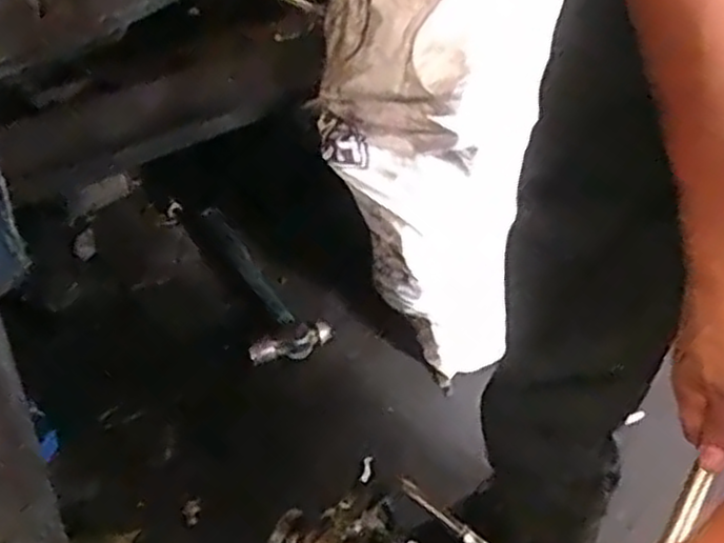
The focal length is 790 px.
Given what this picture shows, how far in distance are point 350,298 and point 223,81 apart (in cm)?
35.7

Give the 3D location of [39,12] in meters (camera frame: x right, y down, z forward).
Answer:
(-0.336, -0.270, 0.791)

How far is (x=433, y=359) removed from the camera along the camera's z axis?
1.072m

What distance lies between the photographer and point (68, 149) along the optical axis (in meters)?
0.880

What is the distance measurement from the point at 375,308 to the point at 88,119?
48.6 cm

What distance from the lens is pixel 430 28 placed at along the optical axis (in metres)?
0.794

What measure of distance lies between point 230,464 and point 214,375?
5.03 inches

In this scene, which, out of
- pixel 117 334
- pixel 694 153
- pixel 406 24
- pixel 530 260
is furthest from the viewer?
pixel 117 334

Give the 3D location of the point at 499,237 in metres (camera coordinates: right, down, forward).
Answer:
(0.169, -0.044, 1.010)

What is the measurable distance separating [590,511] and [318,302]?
20.37 inches

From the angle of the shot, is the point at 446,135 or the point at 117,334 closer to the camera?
the point at 446,135

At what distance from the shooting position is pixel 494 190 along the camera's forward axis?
0.996m

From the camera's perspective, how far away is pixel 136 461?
0.953 m

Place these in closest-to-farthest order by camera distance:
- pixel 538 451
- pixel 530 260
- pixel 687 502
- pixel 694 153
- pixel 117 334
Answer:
pixel 694 153, pixel 687 502, pixel 530 260, pixel 538 451, pixel 117 334

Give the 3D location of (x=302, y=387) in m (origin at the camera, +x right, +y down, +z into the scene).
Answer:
(-0.084, 0.158, 1.094)

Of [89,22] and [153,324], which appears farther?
[153,324]

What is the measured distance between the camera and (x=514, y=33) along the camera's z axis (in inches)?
31.99

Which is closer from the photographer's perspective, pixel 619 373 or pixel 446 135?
pixel 619 373

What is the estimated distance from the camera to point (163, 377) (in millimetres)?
1067

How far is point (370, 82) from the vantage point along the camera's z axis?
0.893 metres

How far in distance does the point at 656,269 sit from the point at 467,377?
0.469 m

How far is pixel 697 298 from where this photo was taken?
1.650 ft

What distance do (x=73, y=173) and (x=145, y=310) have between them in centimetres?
33.2
